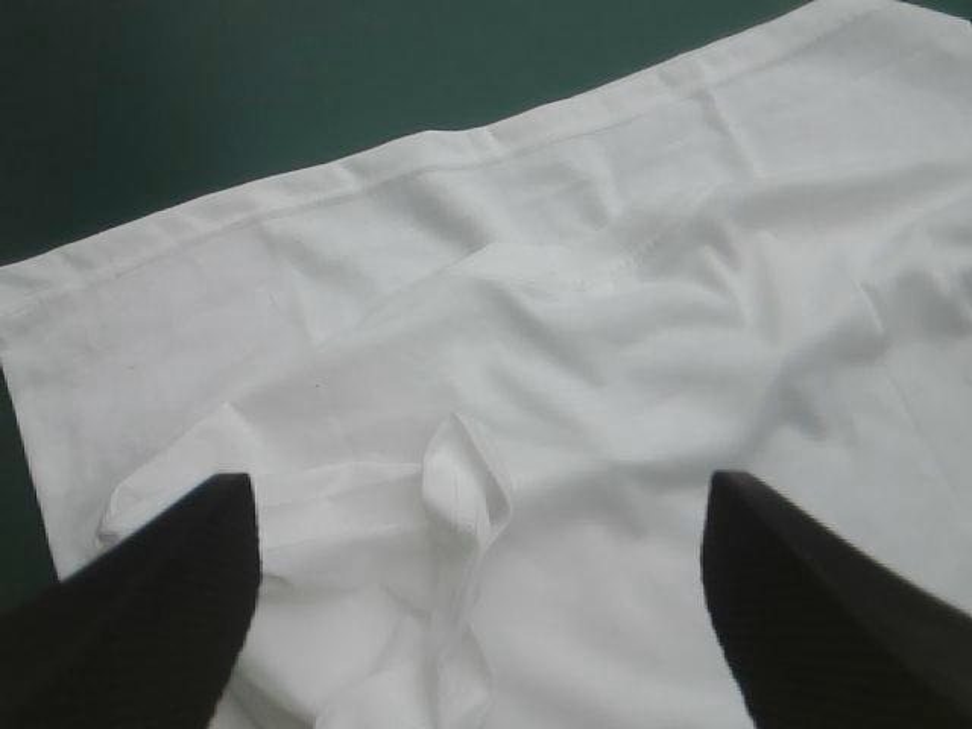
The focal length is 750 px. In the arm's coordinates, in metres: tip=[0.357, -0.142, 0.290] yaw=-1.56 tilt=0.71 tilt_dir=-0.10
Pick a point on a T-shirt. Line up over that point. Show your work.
T-shirt: at (608, 304)
Spot straight below the gripper: (440, 568)
Offset right in the image ≈ 0.082 m
Offset up in the image ≈ 0.121 m
Image right, in the arm's axes = (cos(yaw), sin(yaw)) = (cos(-1.56), sin(-1.56)) = (0.011, -1.000)
Image up, in the arm's axes = (-sin(yaw), cos(yaw)) = (1.000, 0.011)
Move = offset right × image right + offset up × image up = 0.082 × (0.011, -1.000) + 0.121 × (1.000, 0.011) = (0.122, -0.081) m
Target = tip + move = (0.357, -0.142) + (0.122, -0.081) = (0.479, -0.223) m
Length of the move = √(0.122² + (-0.081)²) = 0.146 m
Lined up to begin with (within 0.02 m)? 0.146 ≥ 0.02, so no
